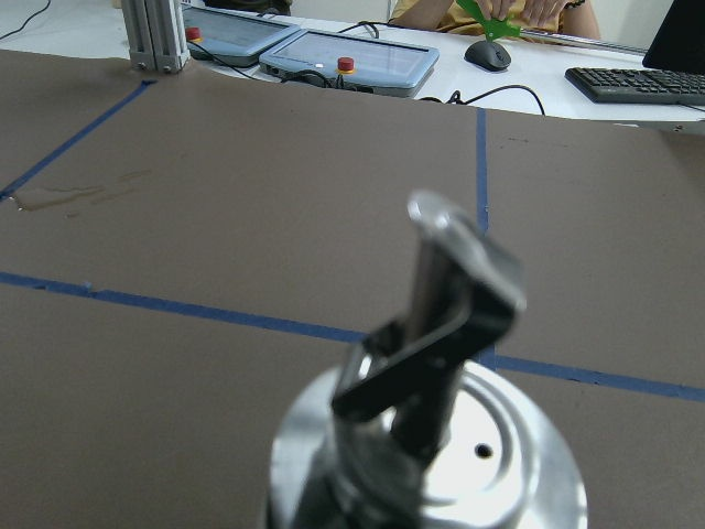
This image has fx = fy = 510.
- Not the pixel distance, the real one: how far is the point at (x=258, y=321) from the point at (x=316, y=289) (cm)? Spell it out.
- five centimetres
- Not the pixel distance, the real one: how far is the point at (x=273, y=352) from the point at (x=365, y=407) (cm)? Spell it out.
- seventeen centimetres
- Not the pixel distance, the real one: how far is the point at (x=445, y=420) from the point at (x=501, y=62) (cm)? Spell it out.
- one hundred one centimetres
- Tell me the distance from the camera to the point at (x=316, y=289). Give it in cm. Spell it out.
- thirty-six centimetres
